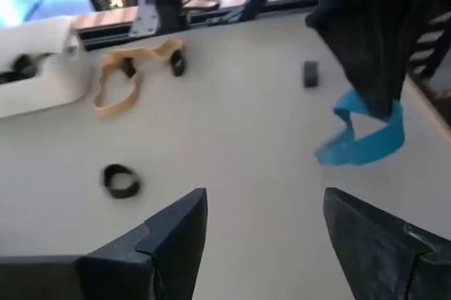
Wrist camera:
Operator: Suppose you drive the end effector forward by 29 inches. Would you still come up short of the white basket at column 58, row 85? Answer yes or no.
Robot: no
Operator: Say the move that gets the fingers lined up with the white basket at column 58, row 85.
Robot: left 11.2 inches / up 0.6 inches
